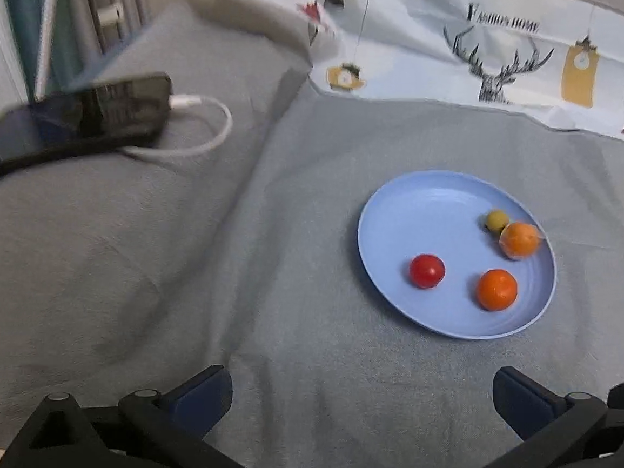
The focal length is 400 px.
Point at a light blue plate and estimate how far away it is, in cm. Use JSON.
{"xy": [435, 212], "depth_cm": 40.5}
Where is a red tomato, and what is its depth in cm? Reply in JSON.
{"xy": [425, 268], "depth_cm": 34.4}
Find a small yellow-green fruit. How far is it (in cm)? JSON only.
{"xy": [498, 220], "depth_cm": 39.0}
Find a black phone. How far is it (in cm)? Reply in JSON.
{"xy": [105, 117], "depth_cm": 21.7}
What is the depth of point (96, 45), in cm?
58.1
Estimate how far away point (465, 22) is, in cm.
52.1
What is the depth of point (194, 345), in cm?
28.8
